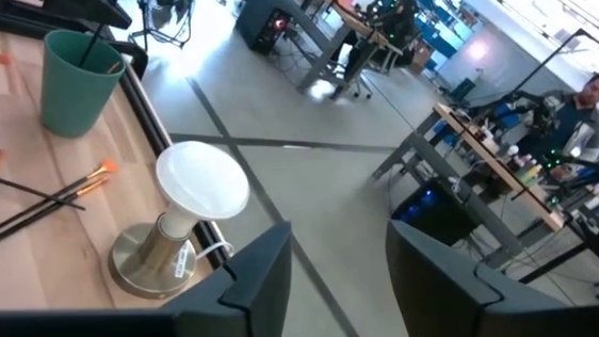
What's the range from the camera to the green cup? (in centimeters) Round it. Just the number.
42

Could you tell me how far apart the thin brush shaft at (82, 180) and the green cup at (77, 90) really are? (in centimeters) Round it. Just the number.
11

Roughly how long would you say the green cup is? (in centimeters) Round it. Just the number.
13

